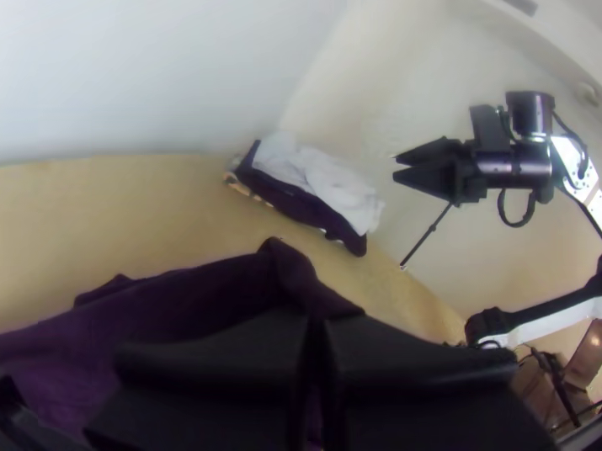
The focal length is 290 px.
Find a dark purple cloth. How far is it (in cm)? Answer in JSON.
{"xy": [288, 198], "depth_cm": 55.6}
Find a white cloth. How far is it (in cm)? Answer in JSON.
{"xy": [293, 162], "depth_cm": 53.9}
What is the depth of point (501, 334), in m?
0.367
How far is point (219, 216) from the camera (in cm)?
45.8
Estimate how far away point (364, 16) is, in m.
0.935
